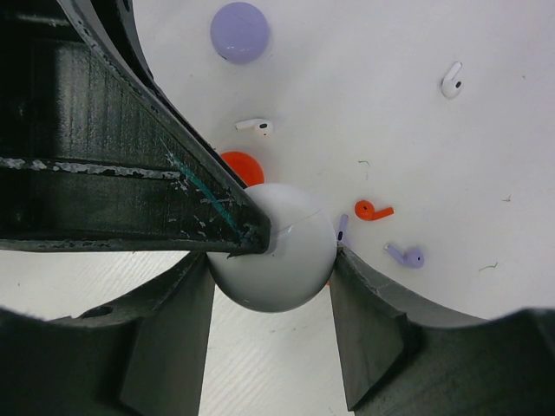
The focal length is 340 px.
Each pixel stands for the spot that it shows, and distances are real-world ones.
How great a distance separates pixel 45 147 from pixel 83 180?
1.4cm

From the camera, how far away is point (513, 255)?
28.0cm

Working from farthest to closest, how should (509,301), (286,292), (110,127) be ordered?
(509,301) → (286,292) → (110,127)

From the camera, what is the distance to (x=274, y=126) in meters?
0.29

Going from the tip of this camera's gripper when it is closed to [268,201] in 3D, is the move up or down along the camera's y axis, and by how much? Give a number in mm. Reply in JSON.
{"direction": "up", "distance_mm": 20}

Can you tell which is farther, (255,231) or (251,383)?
(251,383)

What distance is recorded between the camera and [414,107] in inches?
11.33

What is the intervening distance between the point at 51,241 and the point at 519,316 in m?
0.11

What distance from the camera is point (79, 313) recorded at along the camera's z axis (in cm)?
28.6

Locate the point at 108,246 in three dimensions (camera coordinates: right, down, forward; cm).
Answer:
(-5.1, 1.1, 10.1)

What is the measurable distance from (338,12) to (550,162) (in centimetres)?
22.1

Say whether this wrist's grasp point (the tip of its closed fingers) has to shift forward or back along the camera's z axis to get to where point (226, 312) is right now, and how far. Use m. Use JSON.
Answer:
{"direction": "forward", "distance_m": 0.133}

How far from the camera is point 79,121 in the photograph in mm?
97

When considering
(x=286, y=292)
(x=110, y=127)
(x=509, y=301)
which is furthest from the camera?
(x=509, y=301)

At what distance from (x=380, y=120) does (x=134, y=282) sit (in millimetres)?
250

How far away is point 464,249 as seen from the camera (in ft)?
0.92

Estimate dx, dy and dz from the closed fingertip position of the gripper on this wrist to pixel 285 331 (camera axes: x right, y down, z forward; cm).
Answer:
(0.9, 8.5, 13.1)

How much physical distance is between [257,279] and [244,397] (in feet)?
0.68

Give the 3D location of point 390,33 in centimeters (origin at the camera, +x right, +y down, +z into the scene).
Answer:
(9.8, -15.3, 29.1)

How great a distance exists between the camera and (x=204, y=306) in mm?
118

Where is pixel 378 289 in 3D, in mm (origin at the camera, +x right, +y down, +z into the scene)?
(27, 21, 91)

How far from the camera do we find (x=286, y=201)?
0.391ft

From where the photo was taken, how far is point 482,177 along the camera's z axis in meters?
0.28

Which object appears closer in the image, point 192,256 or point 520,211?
point 192,256

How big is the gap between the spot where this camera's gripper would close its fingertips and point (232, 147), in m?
0.16

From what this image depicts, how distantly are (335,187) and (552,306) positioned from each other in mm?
205
